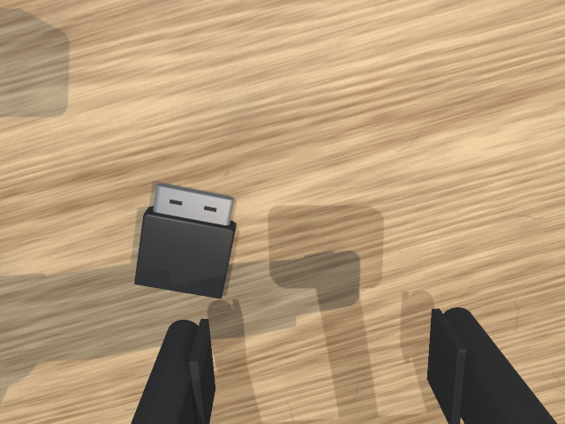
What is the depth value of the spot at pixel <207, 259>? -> 16.8 cm
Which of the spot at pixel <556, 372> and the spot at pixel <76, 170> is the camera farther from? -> the spot at pixel <556, 372>
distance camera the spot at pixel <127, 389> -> 19.5 cm
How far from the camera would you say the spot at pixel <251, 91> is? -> 16.0 cm
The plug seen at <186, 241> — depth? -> 16.5 cm
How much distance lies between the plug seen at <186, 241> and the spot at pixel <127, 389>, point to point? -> 7.7 cm
